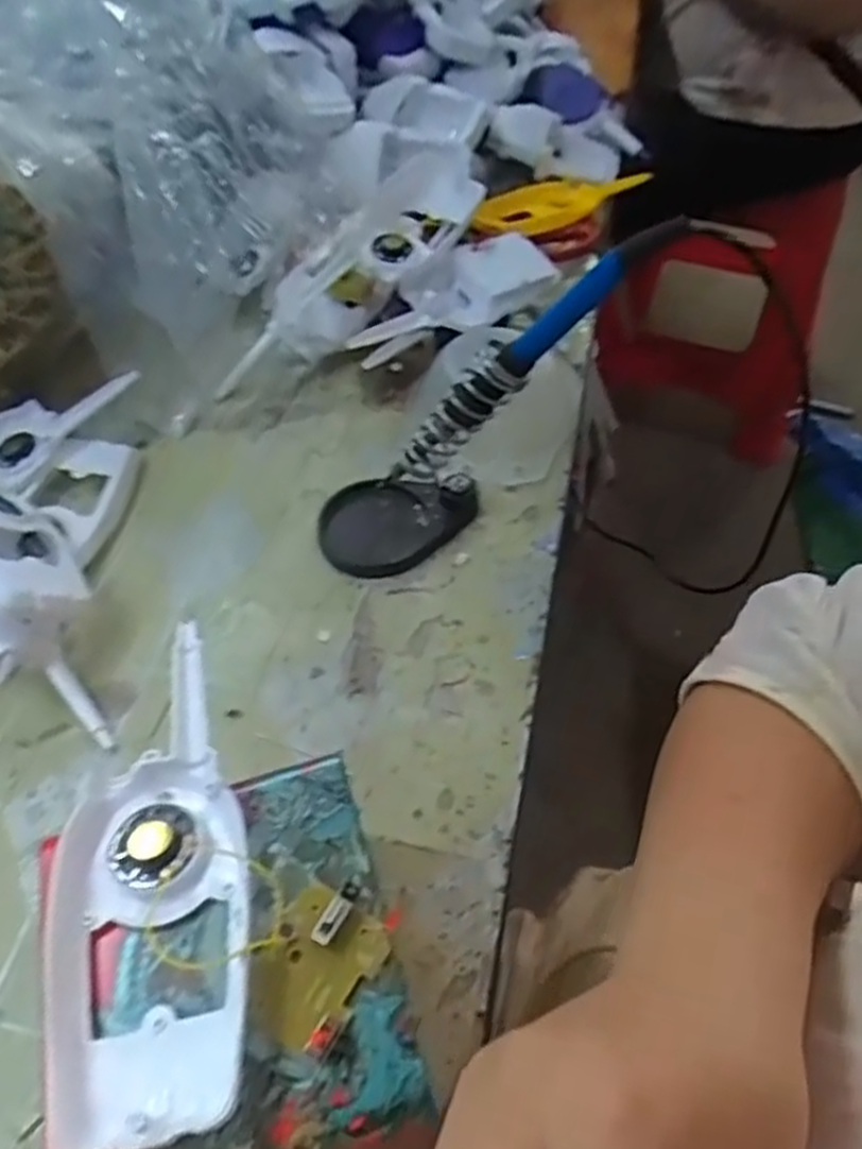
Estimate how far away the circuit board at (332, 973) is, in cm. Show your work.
Opposite edges: (356, 906), (269, 1036)
Physical size parallel to the image plane ~ 4.8 cm
Size in pixels = sqrt((356 - 269)**2 + (1036 - 906)**2) = 156 px
Focal length ~ 810 px
Distance from the camera = focal length * physical size / size in pixels = 810 * 4.8 / 156 = 24.9 cm
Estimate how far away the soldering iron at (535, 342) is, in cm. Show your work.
Opposite edges: (401, 480), (667, 221)
Physical size parallel to the image plane ~ 17.9 cm
Size in pixels = sqrt((667 - 401)**2 + (480 - 221)**2) = 371 px
Distance from the camera = focal length * physical size / size in pixels = 810 * 17.9 / 371 = 39.1 cm
